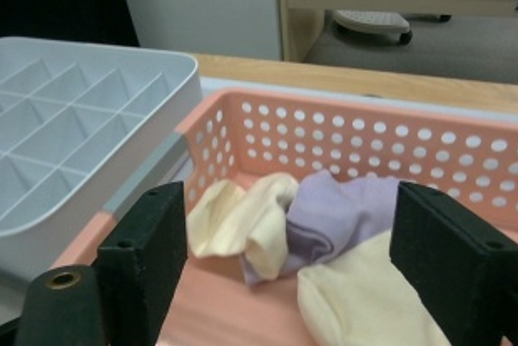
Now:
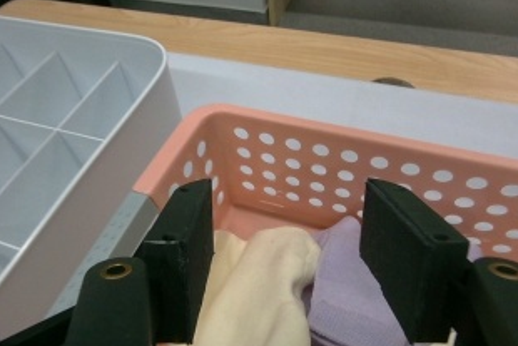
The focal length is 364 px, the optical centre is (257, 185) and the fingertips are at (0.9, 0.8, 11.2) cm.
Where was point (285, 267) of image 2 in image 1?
[272, 189]
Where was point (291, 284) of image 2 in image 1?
[276, 197]
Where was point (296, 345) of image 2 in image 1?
[275, 222]
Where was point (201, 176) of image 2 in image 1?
[218, 136]
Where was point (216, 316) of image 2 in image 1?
[224, 226]
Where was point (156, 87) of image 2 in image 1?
[189, 81]
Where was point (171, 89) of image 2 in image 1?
[199, 87]
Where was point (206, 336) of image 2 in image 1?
[216, 237]
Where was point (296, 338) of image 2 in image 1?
[275, 219]
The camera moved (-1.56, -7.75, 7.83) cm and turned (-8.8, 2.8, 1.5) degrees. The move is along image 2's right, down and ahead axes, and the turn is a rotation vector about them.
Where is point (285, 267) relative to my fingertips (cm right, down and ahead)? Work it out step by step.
Same point in image 1: (272, 189)
Lens distortion: small
Corrected for the turn = (272, 189) rotated by (8.8, -2.8, -1.5) degrees = (254, 133)
Disparity in y = 133 − 267 = -134 px
Pixels from centre = 133 − 185 = -52 px
Depth = (focal length × move down − pixels from centre × move ahead) ÷ disparity = (364 × (-7.75) − (-52) × 7.83) ÷ (-134) = (-2821 − (-407.16)) ÷ (-134) = -2413.84 ÷ (-134) = 18.0 cm
Right of the camera = (x − centre x) × depth ÷ focal length = (285 − 257) × 18.0 ÷ 364 = 1.4 cm
Down from the camera = (y − centre y) × depth ÷ focal length = (267 − 185) × 18.0 ÷ 364 = 4.1 cm
From the fingertips = (right, down, depth) − fingertips = (1.4, 4.1, 18.0) − (0.9, 0.8, 11.2) = (0.5, 3.3, 6.8) cm
Between the fingers? no
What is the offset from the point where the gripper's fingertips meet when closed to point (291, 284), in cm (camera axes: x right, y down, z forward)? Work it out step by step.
Same point in image 1: (276, 197)
Lens distortion: small
Corrected for the turn = (276, 197) rotated by (8.8, -2.8, -1.5) degrees = (258, 141)
Disparity in y = 141 − 284 = -143 px
Pixels from centre = 141 − 185 = -44 px
Depth = (focal length × move down − pixels from centre × move ahead) ÷ disparity = (364 × (-7.75) − (-44) × 7.83) ÷ (-143) = (-2821 − (-344.52)) ÷ (-143) = -2476.48 ÷ (-143) = 17.3 cm
Right of the camera = (x − centre x) × depth ÷ focal length = (291 − 257) × 17.3 ÷ 364 = 1.6 cm
Down from the camera = (y − centre y) × depth ÷ focal length = (284 − 185) × 17.3 ÷ 364 = 4.7 cm
From the fingertips = (right, down, depth) − fingertips = (1.6, 4.7, 17.3) − (0.9, 0.8, 11.2) = (0.7, 3.9, 6.1) cm
Between the fingers? no
